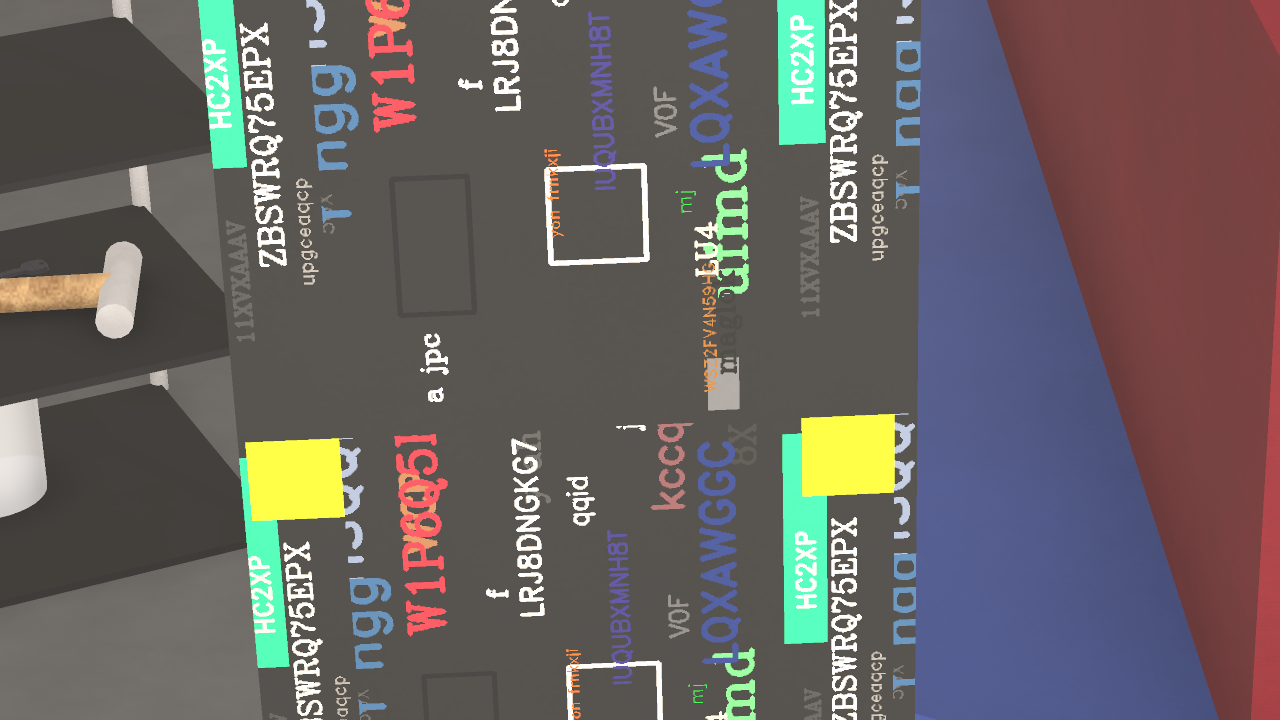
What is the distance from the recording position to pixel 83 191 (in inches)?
119.24

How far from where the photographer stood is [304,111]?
1.396 ft

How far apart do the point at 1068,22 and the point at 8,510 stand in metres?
1.855

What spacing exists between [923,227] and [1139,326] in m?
0.117

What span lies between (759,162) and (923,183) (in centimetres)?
31.8

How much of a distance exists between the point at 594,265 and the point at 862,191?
0.118 feet

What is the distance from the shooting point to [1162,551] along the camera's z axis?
0.591m

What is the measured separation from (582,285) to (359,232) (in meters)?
0.030

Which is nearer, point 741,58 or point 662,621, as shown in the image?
point 741,58

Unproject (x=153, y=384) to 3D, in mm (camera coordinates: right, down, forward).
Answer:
(-383, 19, 2651)

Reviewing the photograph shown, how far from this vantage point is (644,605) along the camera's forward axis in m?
0.458

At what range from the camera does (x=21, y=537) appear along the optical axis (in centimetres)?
242.9

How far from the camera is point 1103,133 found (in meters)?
0.651

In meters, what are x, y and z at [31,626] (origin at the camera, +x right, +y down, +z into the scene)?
(-0.420, 0.184, 2.325)

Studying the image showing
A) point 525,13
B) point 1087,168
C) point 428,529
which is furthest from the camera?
point 1087,168

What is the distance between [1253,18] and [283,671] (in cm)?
17.0

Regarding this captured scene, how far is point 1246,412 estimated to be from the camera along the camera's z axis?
1.666ft

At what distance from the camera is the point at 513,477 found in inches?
17.68

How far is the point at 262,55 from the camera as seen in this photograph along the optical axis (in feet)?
1.384

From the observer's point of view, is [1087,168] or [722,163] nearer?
[722,163]

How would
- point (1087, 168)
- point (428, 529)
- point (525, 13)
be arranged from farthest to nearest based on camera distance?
1. point (1087, 168)
2. point (428, 529)
3. point (525, 13)

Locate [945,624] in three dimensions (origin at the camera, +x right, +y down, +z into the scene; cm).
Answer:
(5.2, 4.5, 57.1)

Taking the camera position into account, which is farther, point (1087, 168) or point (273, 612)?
point (1087, 168)
